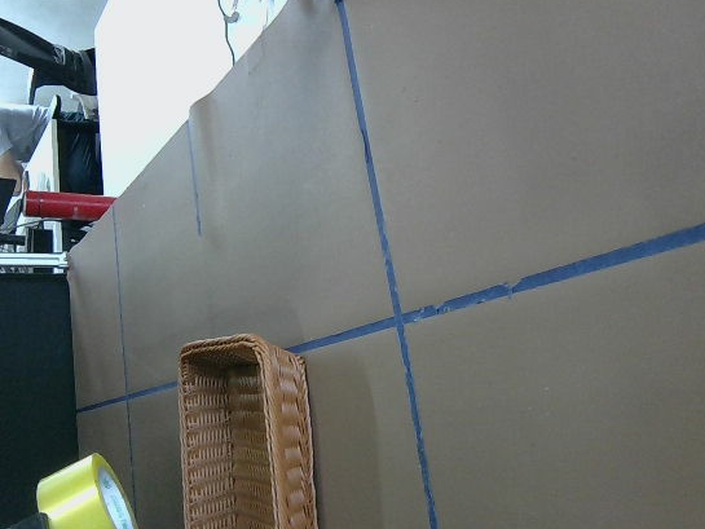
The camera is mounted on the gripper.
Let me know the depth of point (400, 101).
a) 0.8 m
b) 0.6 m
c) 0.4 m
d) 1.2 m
b)
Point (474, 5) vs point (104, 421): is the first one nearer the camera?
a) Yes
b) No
a)
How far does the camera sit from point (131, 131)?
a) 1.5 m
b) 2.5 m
a)
